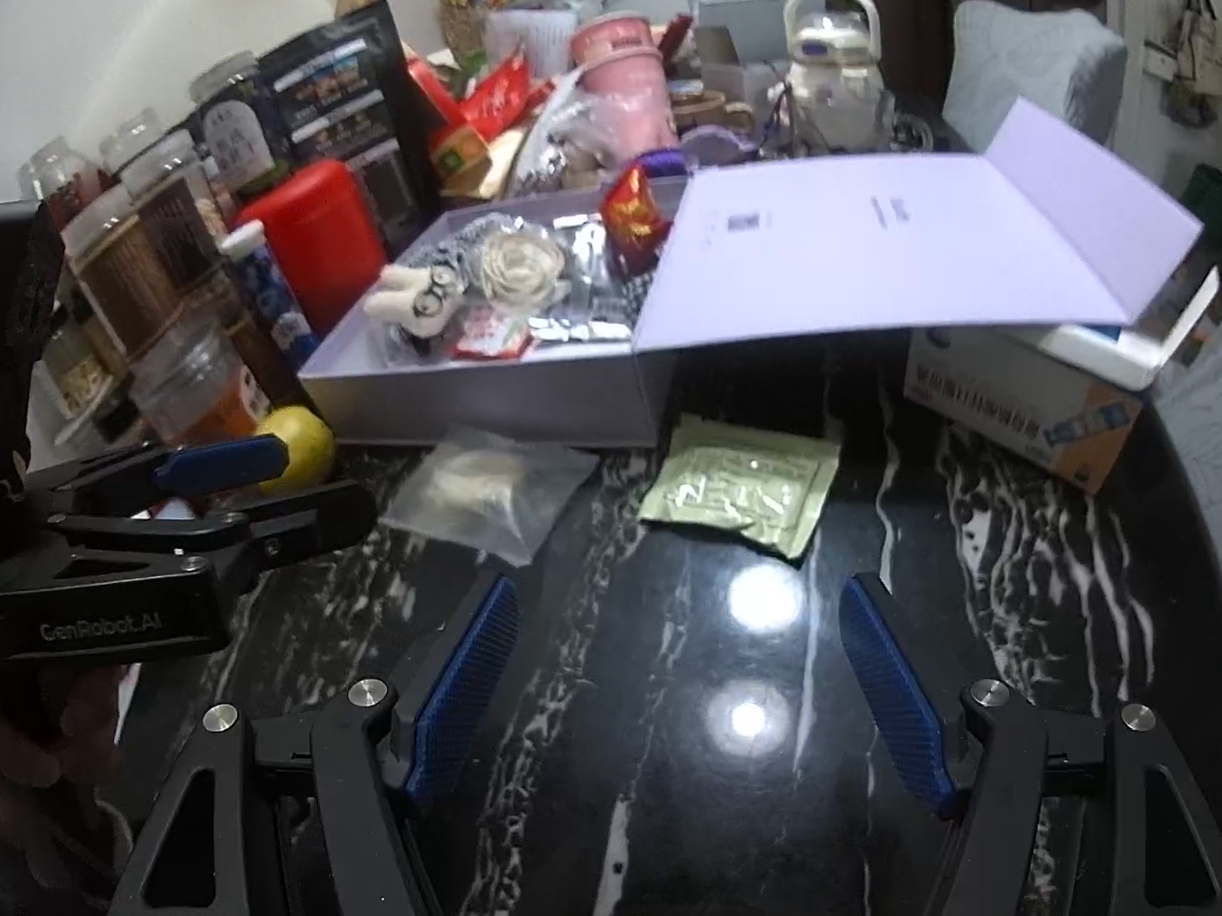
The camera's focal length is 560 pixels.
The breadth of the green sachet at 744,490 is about 79 millimeters.
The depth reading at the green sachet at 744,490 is 241 millimeters.
